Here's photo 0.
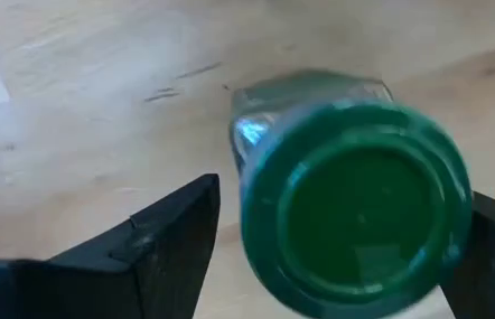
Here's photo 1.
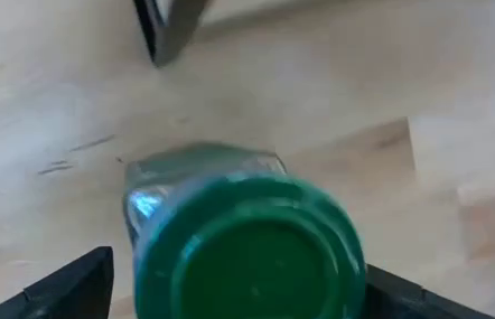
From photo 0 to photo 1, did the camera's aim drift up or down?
up
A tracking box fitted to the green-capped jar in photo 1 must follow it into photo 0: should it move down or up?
up
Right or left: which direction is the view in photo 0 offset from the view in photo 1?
left
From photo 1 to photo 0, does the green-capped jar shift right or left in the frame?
right
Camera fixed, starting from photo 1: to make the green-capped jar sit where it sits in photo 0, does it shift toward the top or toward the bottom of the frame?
toward the top
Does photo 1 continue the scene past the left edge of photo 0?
no
